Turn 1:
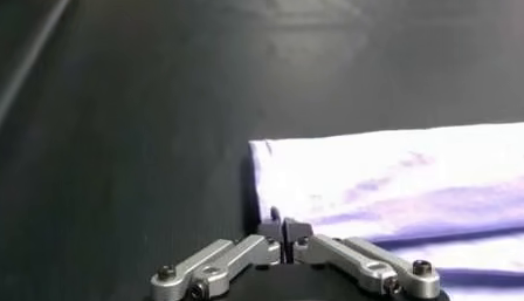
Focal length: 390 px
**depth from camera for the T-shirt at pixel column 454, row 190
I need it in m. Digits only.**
0.261

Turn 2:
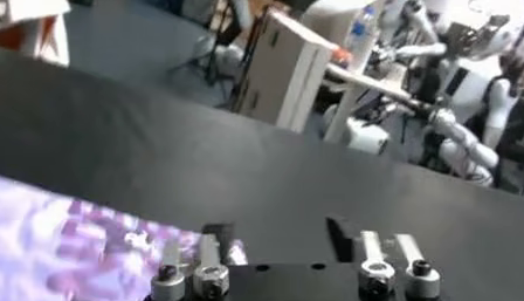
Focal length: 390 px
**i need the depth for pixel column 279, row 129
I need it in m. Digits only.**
0.664

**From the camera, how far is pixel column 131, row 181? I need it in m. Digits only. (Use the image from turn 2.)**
0.389

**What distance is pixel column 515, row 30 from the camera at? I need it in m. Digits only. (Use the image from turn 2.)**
1.768

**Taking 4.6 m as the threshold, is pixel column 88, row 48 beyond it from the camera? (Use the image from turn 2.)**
no

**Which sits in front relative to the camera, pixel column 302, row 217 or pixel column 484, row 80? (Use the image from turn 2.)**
pixel column 302, row 217

